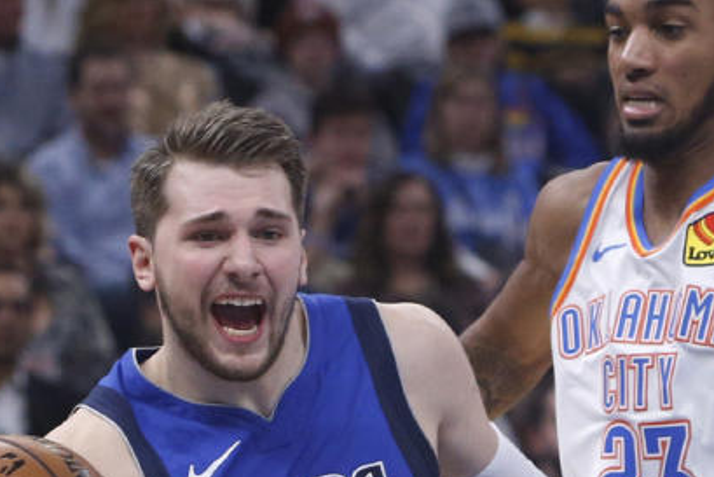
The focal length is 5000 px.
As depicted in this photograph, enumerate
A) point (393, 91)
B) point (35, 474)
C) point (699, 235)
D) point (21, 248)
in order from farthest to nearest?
point (393, 91), point (21, 248), point (699, 235), point (35, 474)

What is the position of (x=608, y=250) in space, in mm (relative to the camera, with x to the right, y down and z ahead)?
(498, 24, 9908)

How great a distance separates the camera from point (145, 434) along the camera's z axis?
7882mm

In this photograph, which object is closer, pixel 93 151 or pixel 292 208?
pixel 292 208

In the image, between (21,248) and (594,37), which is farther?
(594,37)

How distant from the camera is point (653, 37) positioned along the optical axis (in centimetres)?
976

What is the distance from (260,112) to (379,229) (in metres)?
10.4

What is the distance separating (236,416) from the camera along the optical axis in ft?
26.2

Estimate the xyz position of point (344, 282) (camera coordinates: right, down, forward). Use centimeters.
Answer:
(-5, 16, 1852)

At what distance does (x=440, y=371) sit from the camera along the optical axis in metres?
8.39

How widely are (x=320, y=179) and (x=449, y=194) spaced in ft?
3.17

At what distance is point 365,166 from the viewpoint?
20.6 metres

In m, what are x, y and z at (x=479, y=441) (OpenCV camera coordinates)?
(0.21, 0.35, 8.54)

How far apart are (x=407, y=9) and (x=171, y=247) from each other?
15516 millimetres

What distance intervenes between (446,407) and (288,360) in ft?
1.20

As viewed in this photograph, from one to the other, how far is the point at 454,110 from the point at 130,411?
13111 millimetres

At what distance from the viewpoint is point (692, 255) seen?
961cm

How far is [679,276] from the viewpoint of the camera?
31.5ft

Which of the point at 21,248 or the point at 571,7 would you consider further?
the point at 571,7

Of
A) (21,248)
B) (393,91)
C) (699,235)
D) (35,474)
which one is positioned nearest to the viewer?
(35,474)

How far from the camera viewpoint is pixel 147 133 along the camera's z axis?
66.9 ft

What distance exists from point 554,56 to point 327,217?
3.76 m

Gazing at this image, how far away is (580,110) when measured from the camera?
915 inches
